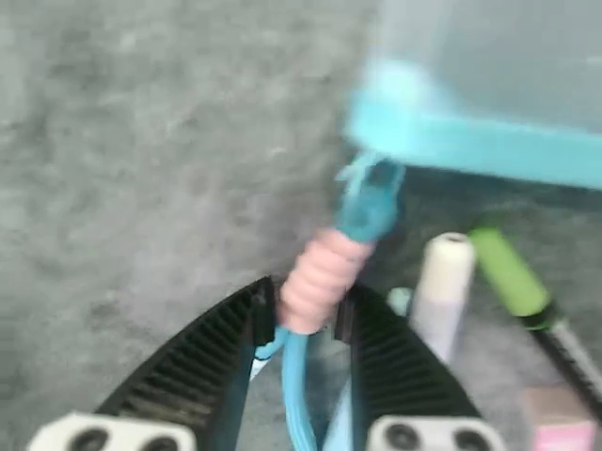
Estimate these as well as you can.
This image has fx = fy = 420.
Question: The white marker seen at 443,281 is how far from the camera? No need to be exact.
Answer: 11 centimeters

Question: Give me the depth of the surface at 53,90. No need to be exact.
Answer: 10 centimeters

Question: Please report the distance between the lens and the surface at 204,316. No need to be exact.
Answer: 11 centimeters

Question: Looking at this photo, what's the depth of the green marker seen at 513,278? No need to be exact.
Answer: 11 centimeters

Question: I need to know: is the surface at 404,66 nearer the camera than the surface at 34,345 is? Reply YES or NO.
Answer: YES

Question: Tell me the distance from the viewpoint to the surface at 169,76. No need to be exact.
Answer: 10 centimeters

